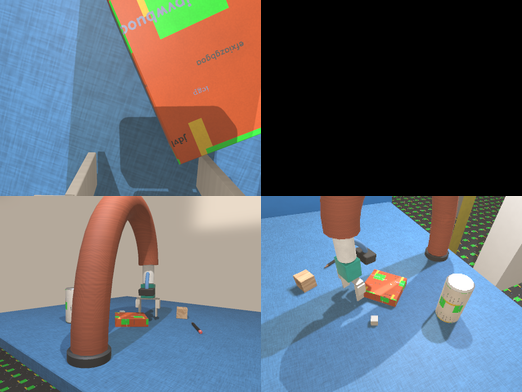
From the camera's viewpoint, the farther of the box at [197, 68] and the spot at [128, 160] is the spot at [128, 160].
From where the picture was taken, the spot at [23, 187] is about 11 cm away.
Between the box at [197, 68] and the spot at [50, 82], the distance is 9 cm.
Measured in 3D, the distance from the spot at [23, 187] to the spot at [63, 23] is 12 cm.
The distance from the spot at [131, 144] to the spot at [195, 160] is 5 cm.
